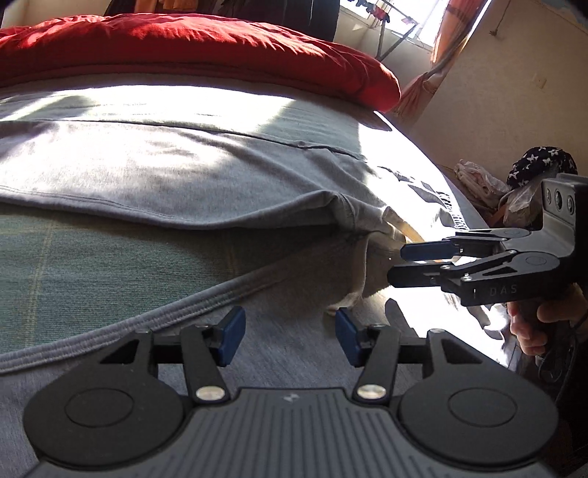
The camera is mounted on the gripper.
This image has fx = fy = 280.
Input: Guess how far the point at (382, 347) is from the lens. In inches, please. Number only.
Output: 3.2
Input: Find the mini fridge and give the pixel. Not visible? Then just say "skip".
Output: skip
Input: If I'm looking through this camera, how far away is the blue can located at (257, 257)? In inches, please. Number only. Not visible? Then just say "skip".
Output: skip
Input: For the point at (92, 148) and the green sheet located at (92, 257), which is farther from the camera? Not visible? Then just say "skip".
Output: point at (92, 148)
